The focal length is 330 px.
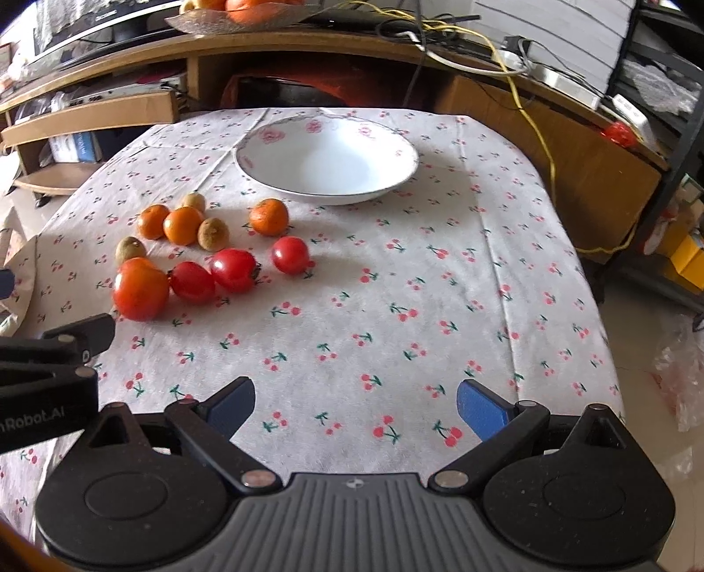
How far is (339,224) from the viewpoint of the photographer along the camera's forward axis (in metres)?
0.276

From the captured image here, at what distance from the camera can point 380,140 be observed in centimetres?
33.9

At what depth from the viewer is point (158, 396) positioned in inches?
6.62

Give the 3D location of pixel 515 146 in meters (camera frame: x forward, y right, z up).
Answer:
(0.398, 0.235, 0.233)

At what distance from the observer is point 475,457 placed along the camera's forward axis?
6.2 centimetres

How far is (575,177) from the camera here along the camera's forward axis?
1.403ft

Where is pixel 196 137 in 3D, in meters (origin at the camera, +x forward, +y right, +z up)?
(0.363, -0.214, 0.228)

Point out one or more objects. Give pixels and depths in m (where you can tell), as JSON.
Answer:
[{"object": "dark shelf", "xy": [686, 146]}, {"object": "bowl", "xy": [326, 160], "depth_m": 0.329}]

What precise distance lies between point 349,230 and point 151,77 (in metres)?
0.498

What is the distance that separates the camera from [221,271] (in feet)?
0.680

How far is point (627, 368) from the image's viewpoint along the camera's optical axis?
53.9cm

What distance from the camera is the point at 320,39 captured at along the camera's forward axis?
333mm

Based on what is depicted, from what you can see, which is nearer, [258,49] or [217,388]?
[217,388]

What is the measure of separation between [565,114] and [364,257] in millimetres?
437

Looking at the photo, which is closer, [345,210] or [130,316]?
[130,316]

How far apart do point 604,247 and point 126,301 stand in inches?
28.81

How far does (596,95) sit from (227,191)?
654 millimetres

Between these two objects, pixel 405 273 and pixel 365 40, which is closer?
pixel 405 273
